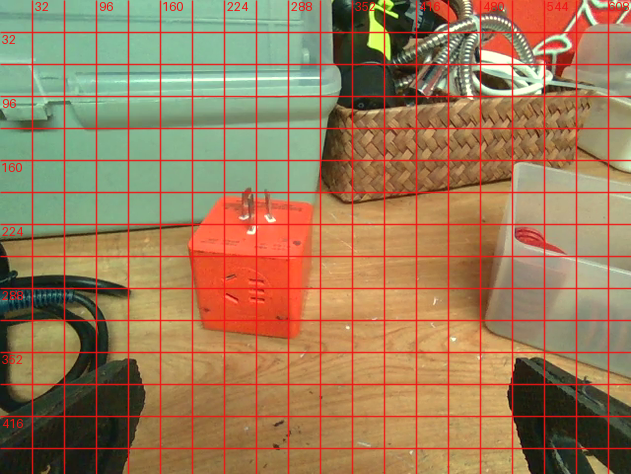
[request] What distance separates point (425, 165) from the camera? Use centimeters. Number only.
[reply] 34.2
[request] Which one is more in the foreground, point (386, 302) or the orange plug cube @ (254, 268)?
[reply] orange plug cube @ (254, 268)
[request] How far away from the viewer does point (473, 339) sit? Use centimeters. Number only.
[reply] 23.2
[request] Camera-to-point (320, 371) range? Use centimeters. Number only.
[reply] 21.0
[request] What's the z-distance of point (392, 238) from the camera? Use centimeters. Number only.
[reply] 31.2
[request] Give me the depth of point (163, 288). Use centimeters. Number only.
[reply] 25.5
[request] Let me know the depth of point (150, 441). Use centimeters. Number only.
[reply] 17.6
